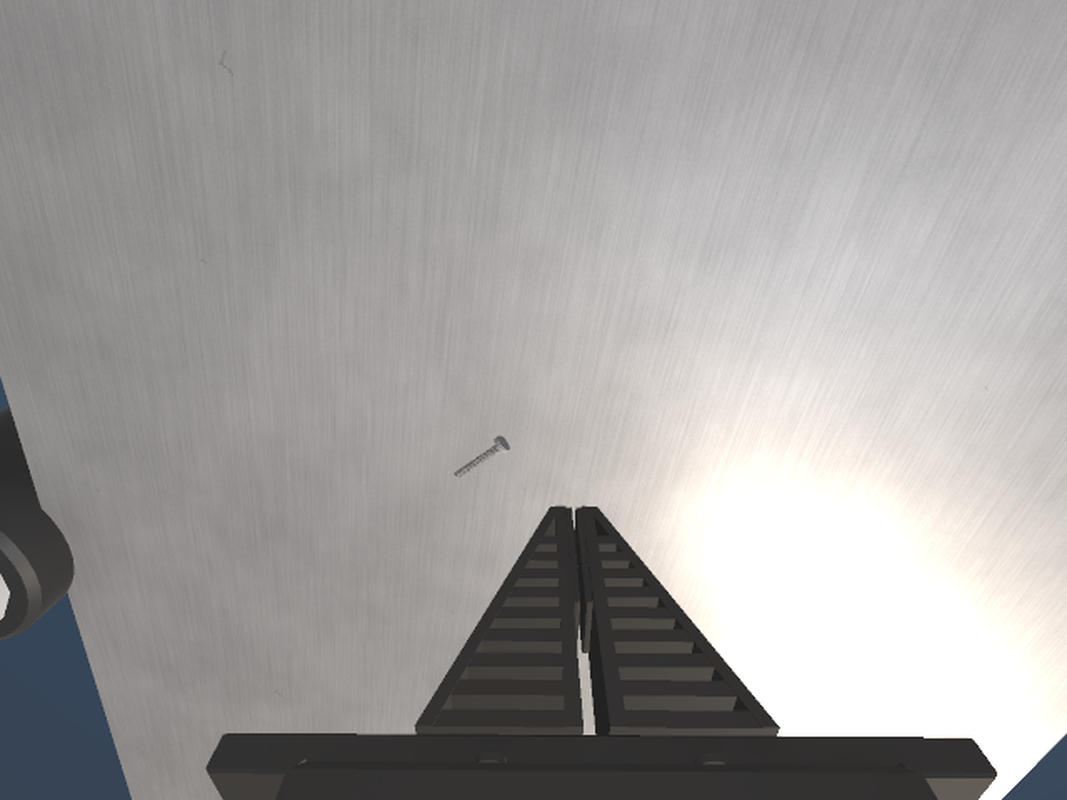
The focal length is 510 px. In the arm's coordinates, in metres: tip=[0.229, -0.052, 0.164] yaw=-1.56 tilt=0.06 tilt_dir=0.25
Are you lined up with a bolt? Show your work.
Bolt: at (485, 455)
Spot straight below the gripper: (564, 419)
Gap right in the image ≈ -0.030 m
Gap up in the image ≈ -0.015 m
Image right, in the arm's axes = (cos(yaw), sin(yaw)) = (cos(-1.56), sin(-1.56)) = (0.011, -1.000)
Image up, in the arm's axes = (-sin(yaw), cos(yaw)) = (1.000, 0.011)
Move = gap right * image right + gap up * image up = -0.030 * (0.011, -1.000) + (-0.015) * (1.000, 0.011) = (-0.015, 0.030) m
Target = tip + move = (0.229, -0.052) + (-0.015, 0.030) = (0.214, -0.022) m
Distance to move = sqrt((-0.015)^2 + 0.030^2) = 0.034 m
Lined up (within 0.02 m)? 0.034 >= 0.02, so no
